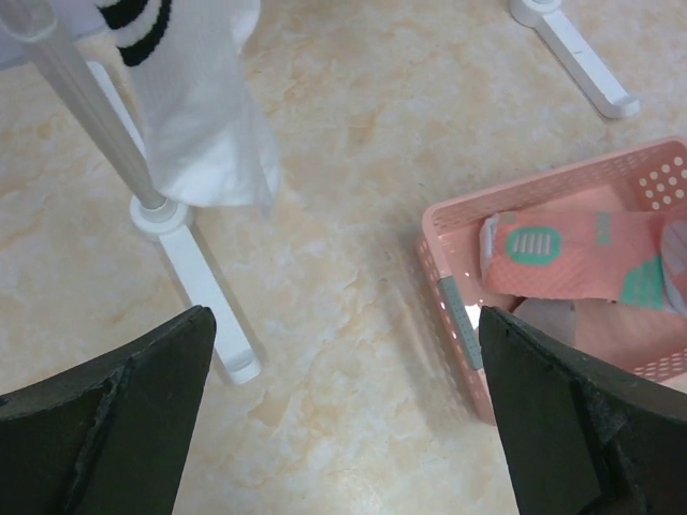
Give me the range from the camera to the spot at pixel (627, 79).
about 22.5 inches
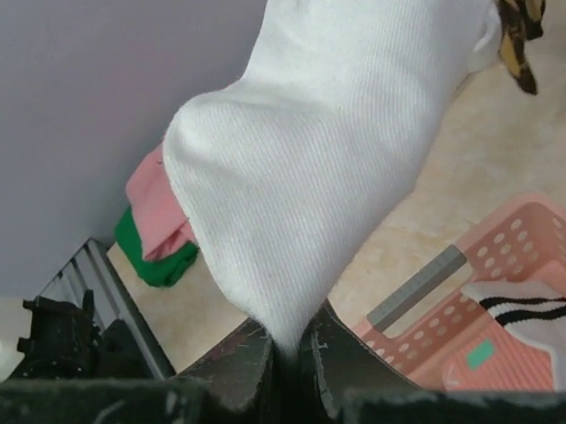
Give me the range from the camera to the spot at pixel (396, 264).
about 17.8 inches
